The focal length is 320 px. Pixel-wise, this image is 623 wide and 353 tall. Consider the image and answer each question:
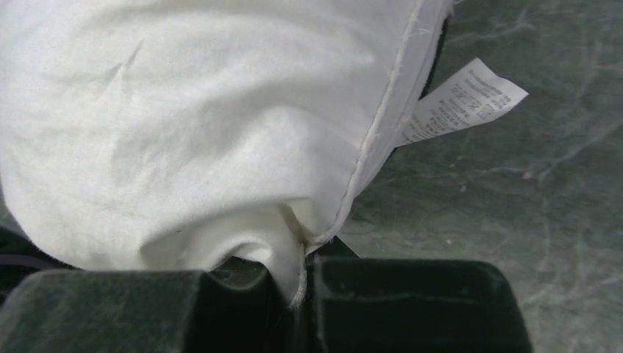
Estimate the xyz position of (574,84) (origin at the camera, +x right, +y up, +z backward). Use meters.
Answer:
(0.313, 0.111, -0.384)

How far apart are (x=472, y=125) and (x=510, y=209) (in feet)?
0.369

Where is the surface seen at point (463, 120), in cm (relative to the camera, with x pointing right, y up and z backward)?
(18.7, 7.0, -40.4)

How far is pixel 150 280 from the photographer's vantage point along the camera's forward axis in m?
0.033

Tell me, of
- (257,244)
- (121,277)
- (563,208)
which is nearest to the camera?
(121,277)

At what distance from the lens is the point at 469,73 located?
0.411 metres

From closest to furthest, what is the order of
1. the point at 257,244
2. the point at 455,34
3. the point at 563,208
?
the point at 257,244
the point at 563,208
the point at 455,34

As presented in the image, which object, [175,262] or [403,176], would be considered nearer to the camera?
[175,262]

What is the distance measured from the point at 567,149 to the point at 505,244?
0.443 ft

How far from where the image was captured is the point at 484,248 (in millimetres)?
377

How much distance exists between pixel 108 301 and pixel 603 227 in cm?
47.5

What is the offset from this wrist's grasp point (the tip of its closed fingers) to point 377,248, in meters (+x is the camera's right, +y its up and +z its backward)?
(0.082, -0.074, -0.252)

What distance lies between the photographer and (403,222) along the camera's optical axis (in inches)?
15.74

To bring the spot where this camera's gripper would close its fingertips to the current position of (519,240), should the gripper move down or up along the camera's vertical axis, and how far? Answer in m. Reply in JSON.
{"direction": "down", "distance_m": 0.058}

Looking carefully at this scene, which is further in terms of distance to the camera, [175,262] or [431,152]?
[431,152]

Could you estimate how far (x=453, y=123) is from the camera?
0.406 meters

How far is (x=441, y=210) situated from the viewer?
393mm

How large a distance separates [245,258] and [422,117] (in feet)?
1.247

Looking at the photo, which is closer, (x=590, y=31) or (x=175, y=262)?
(x=175, y=262)

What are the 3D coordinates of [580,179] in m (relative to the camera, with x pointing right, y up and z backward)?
(0.307, -0.005, -0.367)

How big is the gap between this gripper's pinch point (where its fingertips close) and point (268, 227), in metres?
0.068

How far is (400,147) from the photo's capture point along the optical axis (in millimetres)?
416

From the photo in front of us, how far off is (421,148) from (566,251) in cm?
20.0

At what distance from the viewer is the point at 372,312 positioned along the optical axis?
0.100 ft

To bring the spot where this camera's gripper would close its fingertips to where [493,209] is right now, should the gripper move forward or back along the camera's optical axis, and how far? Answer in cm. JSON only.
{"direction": "forward", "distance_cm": 23.2}

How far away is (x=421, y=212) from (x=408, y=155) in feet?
0.244

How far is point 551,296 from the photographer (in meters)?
0.355
